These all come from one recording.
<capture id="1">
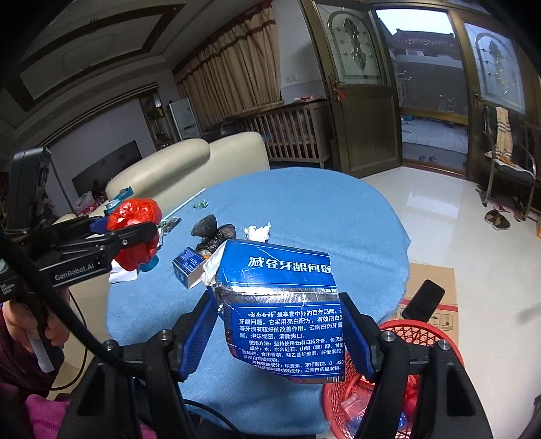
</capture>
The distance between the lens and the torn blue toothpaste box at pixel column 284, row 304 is 10.1 centimeters.
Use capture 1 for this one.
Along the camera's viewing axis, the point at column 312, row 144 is 207.5 centimeters out.
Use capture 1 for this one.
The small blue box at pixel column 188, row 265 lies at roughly 42.1 centimeters from the camera.
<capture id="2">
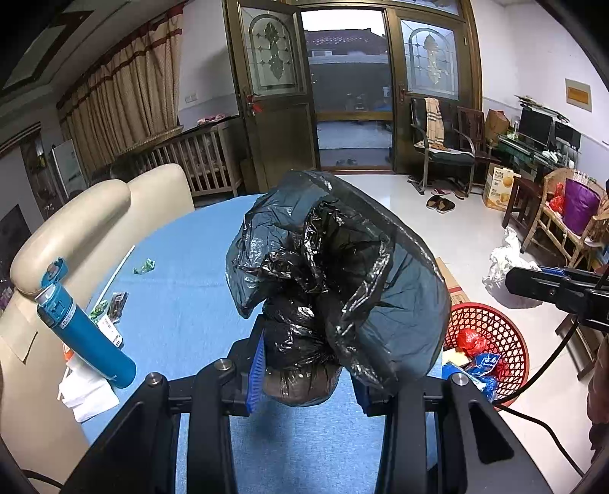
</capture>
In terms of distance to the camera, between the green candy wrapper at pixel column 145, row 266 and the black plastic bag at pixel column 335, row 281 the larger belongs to the green candy wrapper.
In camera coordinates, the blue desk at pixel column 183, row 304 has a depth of 42.0 centimeters.
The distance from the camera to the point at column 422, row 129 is 175.8 centimeters.
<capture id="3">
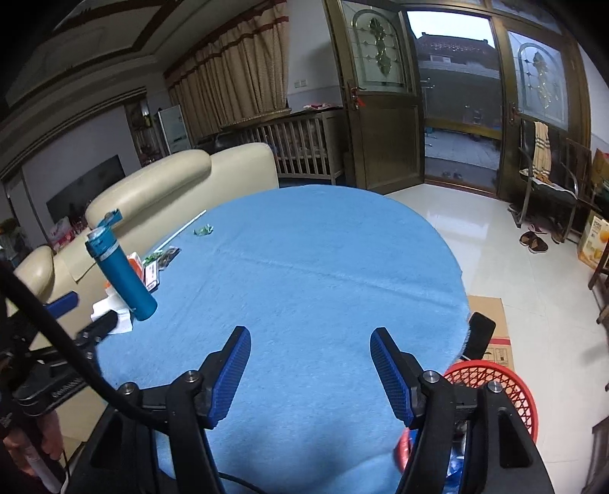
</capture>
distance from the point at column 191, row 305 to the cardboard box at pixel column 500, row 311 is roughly 74.8 centimeters
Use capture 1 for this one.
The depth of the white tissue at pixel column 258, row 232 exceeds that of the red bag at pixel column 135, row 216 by 28.6 centimeters.
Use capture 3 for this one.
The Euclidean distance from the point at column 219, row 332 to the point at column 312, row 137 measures 208.8 centimeters.
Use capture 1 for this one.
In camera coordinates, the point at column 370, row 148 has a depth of 188.5 centimeters.
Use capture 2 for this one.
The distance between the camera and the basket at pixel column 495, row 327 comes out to 35.8 centimeters.
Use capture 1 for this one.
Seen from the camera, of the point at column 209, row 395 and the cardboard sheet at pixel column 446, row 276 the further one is the cardboard sheet at pixel column 446, row 276.
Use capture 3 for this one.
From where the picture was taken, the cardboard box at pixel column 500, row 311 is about 46.2 centimeters away.
